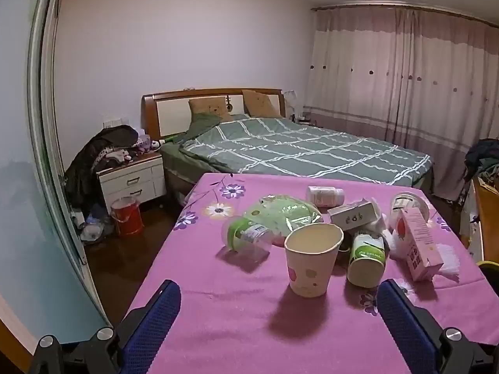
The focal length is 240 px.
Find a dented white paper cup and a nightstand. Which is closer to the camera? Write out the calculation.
Dented white paper cup: at (304, 255), depth: about 26.6 cm
Nightstand: at (139, 179), depth: about 174.2 cm
Depths: 26.6 < 174.2
Closer: dented white paper cup
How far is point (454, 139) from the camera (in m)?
2.241
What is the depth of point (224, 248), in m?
0.402
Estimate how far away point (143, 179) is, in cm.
176.7
